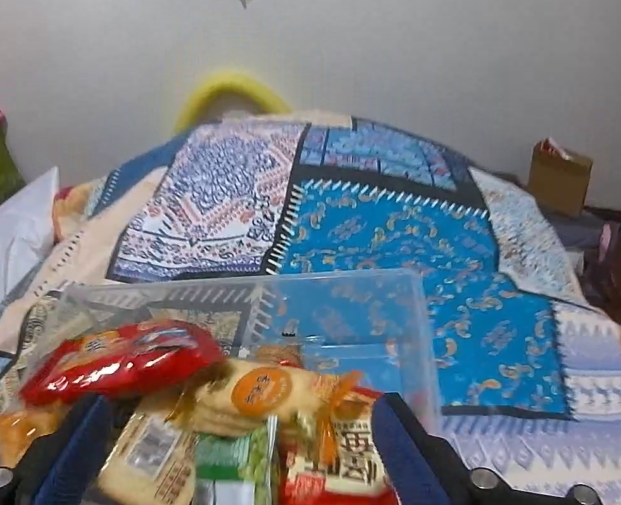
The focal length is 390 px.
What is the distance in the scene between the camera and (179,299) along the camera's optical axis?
33.5cm

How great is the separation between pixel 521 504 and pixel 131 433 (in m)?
0.199

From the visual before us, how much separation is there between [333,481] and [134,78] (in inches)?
54.13

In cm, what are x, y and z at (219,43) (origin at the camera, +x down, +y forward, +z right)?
(-68.0, 111.0, -25.8)

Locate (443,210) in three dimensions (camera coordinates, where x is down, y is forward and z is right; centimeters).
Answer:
(-4.9, 41.7, 14.8)

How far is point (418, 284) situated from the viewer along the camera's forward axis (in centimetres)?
22.5

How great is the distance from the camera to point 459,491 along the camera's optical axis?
0.216 ft

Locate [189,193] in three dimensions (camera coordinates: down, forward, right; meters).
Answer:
(-0.069, 0.428, -0.135)

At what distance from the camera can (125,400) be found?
198 mm

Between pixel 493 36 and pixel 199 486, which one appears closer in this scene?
pixel 199 486

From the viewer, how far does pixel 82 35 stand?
1.043 meters

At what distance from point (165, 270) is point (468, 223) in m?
0.324

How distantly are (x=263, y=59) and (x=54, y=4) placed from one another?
78.0cm

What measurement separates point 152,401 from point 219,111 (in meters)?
1.200

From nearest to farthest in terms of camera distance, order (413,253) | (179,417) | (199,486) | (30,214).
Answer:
(199,486) → (179,417) → (413,253) → (30,214)

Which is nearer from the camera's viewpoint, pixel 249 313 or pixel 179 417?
pixel 179 417

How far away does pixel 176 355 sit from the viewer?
192mm

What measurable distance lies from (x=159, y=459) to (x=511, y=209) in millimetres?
452

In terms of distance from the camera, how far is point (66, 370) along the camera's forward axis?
0.178 m

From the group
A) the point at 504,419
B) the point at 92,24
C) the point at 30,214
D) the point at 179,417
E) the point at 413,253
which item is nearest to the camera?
the point at 179,417

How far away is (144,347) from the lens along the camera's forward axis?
196 mm

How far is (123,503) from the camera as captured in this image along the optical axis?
6.38 inches

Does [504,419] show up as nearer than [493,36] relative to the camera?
Yes
